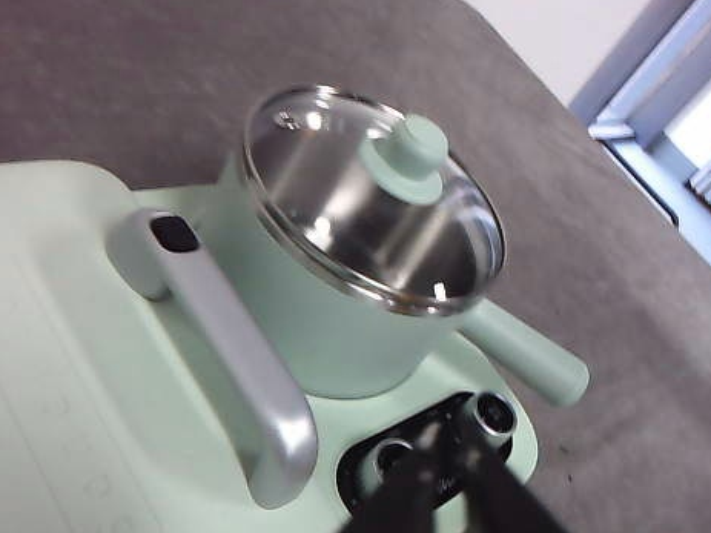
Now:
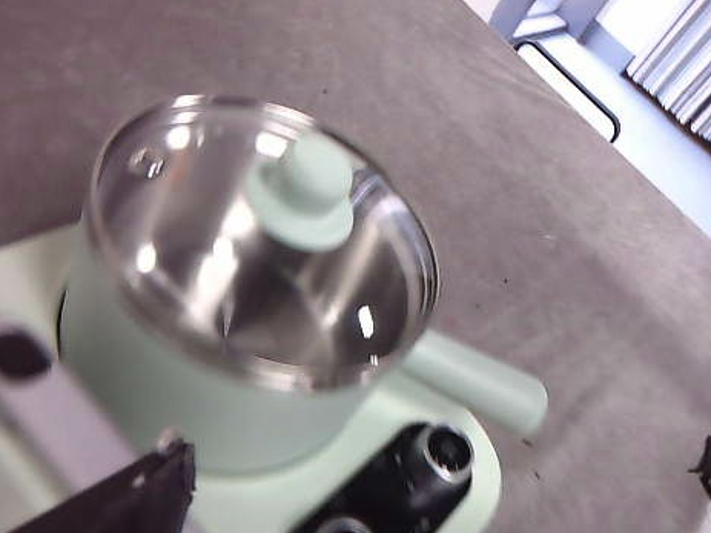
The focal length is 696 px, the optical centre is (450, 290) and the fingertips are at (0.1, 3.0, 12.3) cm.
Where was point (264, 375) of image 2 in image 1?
[360, 287]
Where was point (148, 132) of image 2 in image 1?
[290, 105]
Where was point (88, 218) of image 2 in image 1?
[240, 154]
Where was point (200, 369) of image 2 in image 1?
[312, 276]
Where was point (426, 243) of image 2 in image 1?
[497, 227]
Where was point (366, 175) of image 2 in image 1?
[454, 167]
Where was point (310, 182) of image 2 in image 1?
[416, 145]
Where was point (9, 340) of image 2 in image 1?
[171, 219]
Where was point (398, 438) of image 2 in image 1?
[450, 400]
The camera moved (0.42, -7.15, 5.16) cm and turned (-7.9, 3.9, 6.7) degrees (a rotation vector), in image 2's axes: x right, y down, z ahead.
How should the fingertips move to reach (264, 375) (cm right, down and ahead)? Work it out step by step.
In image 1: (360, 287)
Lens distortion: small
With the camera's turn undone = (360, 287) rotated by (7.9, -3.9, -6.7) degrees = (305, 204)
Disparity in y = 204 - 375 = -171 px
Pixels from centre = 204 - 290 = -86 px
Depth = (focal length * move down - pixels from centre * move ahead) / disparity = (696 * (-7.15) - (-86) * 5.16) / (-171) = (-4976.4 - (-443.76)) / (-171) = -4532.64 / (-171) = 26.5 cm
Right of the camera = (x - centre x) * depth / focal length = (264 - 450) * 26.5 / 696 = -7.1 cm
Down from the camera = (y - centre y) * depth / focal length = (375 - 290) * 26.5 / 696 = 3.2 cm
Offset = (right, down, depth) - fingertips = (-7.1, 3.2, 26.5) - (0.1, 3.0, 12.3) = (-7.2, 0.2, 14.2) cm
Between the fingers? no
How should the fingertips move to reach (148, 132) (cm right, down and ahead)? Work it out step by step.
In image 1: (290, 105)
Lens distortion: small
With the camera's turn undone = (290, 105) rotated by (7.9, -3.9, -6.7) degrees = (203, 18)
Disparity in y = 18 - 132 = -114 px
Pixels from centre = 18 - 290 = -272 px
Depth = (focal length * move down - pixels from centre * move ahead) / disparity = (696 * (-7.15) - (-272) * 5.16) / (-114) = (-4976.4 - (-1403.52)) / (-114) = -3572.88 / (-114) = 31.3 cm
Right of the camera = (x - centre x) * depth / focal length = (148 - 450) * 31.3 / 696 = -13.6 cm
Down from the camera = (y - centre y) * depth / focal length = (132 - 290) * 31.3 / 696 = -7.1 cm
Offset = (right, down, depth) - fingertips = (-13.6, -7.1, 31.3) - (0.1, 3.0, 12.3) = (-13.7, -10.1, 19.0) cm
Between the fingers? no
